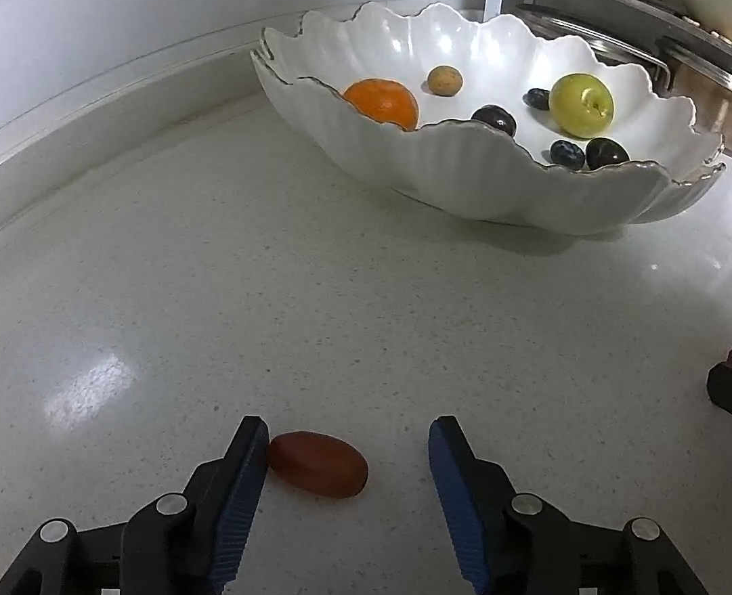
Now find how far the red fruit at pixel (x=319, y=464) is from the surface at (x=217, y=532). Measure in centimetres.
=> Approximately 4.5 centimetres.
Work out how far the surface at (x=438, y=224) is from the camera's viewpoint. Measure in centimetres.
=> Somewhere near 19.6 centimetres.
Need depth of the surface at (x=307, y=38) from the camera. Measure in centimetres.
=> Maybe 24.3 centimetres.
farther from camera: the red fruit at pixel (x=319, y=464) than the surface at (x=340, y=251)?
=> No
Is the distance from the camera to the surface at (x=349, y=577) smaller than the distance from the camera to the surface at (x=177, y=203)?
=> Yes
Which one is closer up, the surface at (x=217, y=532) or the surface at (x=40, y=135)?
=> The surface at (x=217, y=532) is in front.
